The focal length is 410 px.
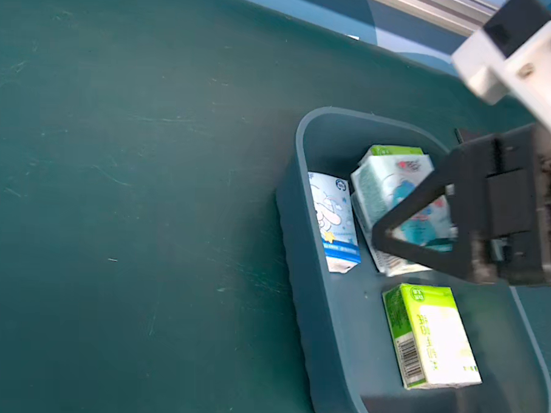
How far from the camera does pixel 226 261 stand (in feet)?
0.931

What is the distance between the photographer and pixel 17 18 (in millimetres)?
316

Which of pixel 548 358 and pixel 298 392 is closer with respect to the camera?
pixel 298 392

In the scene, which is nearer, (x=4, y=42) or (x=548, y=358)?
(x=4, y=42)

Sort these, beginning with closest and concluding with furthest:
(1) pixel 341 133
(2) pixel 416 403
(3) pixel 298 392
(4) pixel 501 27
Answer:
(4) pixel 501 27 < (3) pixel 298 392 < (2) pixel 416 403 < (1) pixel 341 133

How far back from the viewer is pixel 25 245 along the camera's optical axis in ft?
0.769

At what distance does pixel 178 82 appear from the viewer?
1.149ft

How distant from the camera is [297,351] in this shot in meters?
0.273

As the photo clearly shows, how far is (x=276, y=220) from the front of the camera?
319mm

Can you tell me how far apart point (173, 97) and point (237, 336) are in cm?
19.1

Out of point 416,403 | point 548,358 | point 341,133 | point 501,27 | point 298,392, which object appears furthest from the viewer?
point 548,358

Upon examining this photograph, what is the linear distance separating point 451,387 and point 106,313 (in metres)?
0.247

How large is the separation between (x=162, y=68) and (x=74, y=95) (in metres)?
0.080

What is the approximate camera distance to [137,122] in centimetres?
31.2

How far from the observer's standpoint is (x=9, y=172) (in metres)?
0.252

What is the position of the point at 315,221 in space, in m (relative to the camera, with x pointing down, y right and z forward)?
(0.010, 0.024, 0.253)

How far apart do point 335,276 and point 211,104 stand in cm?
17.1

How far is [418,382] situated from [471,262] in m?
0.130

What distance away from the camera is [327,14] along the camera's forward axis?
512 mm

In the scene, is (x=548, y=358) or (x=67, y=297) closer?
(x=67, y=297)

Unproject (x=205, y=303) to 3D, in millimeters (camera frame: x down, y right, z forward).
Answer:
(61, -47, 262)

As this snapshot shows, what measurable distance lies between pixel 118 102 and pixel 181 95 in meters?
0.054

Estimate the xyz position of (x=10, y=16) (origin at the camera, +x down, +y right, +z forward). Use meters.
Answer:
(-0.136, -0.206, 0.313)
